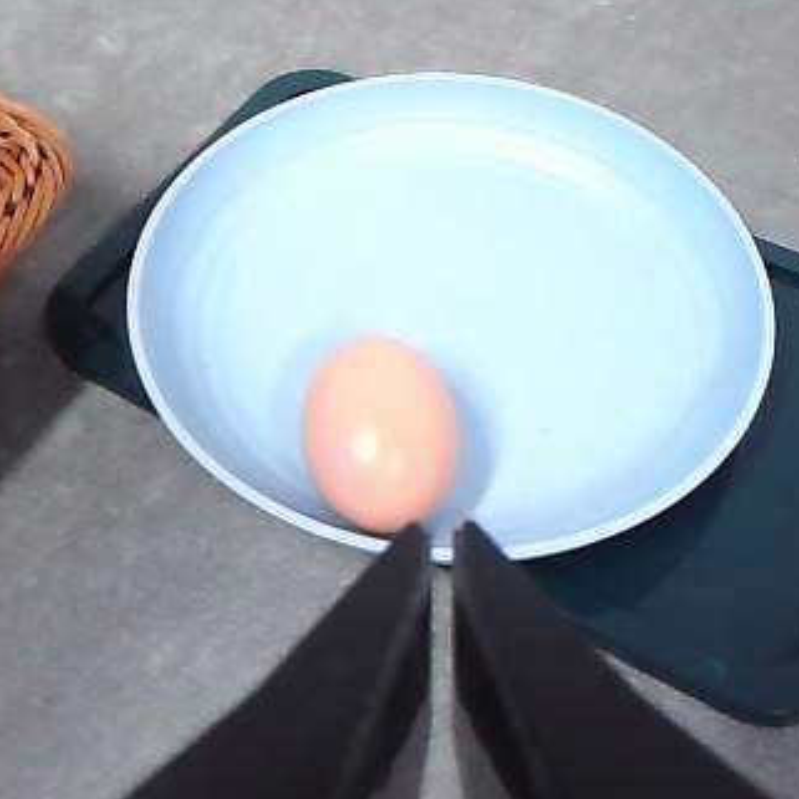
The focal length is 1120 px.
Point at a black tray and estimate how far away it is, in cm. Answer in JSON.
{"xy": [740, 598], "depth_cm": 31.5}
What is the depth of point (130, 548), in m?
0.32
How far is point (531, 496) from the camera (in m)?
0.33
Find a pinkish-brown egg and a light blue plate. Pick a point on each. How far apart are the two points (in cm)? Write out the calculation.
Pinkish-brown egg: pixel (379, 426), depth ≈ 29.8 cm
Light blue plate: pixel (491, 220), depth ≈ 39.9 cm
Gap in the image plane ≈ 7.0 cm
Depth gap = 39.9 − 29.8 = 10.1 cm
Distance = √(gap in the image plane² + depth gap²) = √(7.0² + 10.1²) = 12.3 cm
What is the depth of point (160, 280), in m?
0.35
